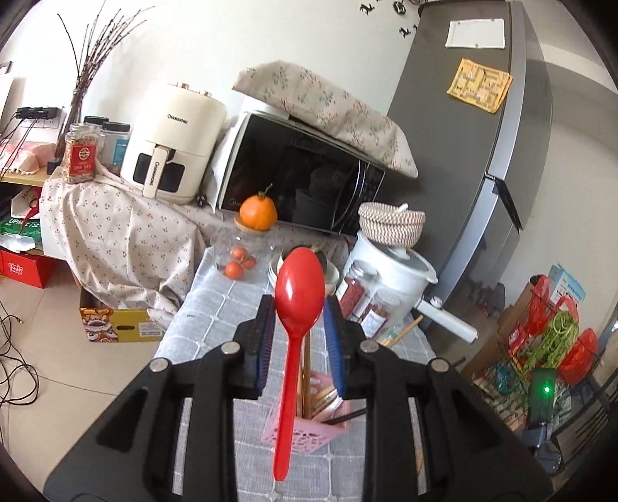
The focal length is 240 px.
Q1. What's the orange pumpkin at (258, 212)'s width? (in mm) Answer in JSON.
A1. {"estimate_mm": 75}

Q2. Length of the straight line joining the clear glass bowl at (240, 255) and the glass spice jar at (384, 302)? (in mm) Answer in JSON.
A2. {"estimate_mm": 334}

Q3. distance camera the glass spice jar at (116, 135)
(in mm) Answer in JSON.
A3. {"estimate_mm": 448}

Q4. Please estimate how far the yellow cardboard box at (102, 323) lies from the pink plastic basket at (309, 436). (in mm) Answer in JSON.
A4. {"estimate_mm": 590}

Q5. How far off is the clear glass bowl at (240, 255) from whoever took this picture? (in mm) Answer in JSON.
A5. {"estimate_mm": 540}

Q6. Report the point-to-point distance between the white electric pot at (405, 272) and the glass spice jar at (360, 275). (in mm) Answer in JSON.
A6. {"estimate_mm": 107}

